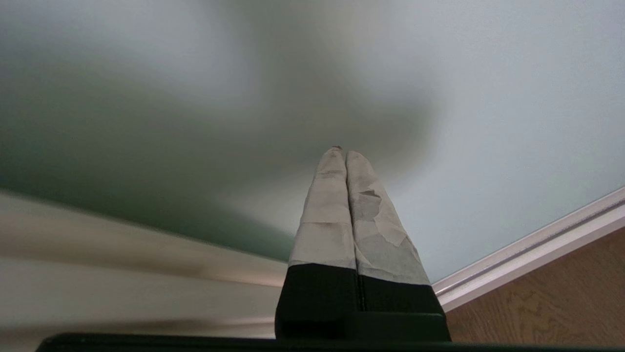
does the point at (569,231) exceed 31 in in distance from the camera no
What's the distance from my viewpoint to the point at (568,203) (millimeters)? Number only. 553
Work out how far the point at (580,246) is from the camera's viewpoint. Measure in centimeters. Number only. 64
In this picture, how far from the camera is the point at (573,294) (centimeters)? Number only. 62
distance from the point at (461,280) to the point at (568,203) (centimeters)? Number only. 24
